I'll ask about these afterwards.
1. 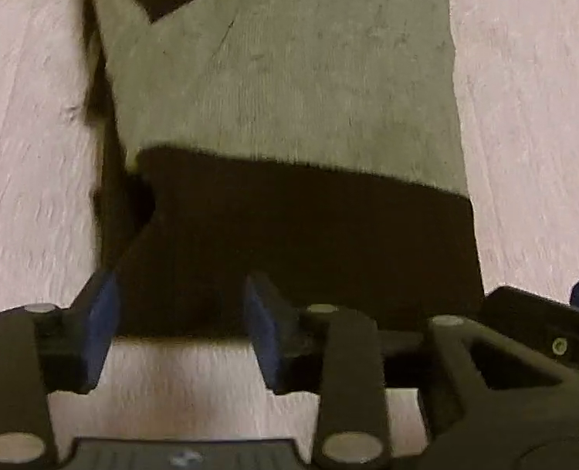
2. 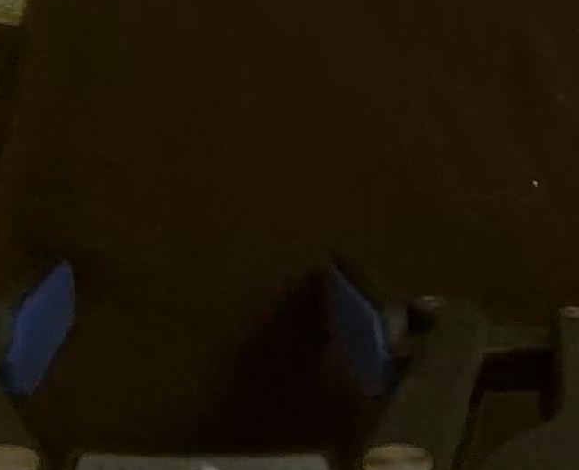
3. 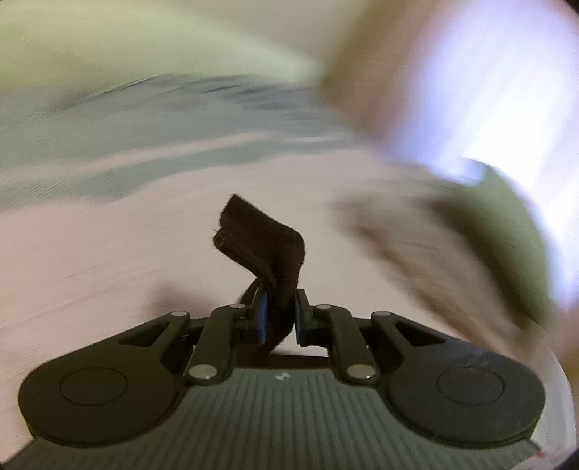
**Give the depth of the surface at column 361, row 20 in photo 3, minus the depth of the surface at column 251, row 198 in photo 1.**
87.6 cm.

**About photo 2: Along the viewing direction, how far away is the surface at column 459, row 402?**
7.8 cm.

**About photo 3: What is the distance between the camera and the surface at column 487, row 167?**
54.2 cm.

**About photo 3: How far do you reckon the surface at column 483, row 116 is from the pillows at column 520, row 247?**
105.8 cm.

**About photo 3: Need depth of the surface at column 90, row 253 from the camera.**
23.4 cm.

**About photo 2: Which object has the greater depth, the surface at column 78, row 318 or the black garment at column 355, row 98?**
The black garment at column 355, row 98.

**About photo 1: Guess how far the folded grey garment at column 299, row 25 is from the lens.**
25.5 cm.

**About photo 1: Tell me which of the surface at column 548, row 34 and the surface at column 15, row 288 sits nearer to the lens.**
The surface at column 15, row 288.

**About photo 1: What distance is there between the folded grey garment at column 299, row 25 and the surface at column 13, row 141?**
14.6 cm.

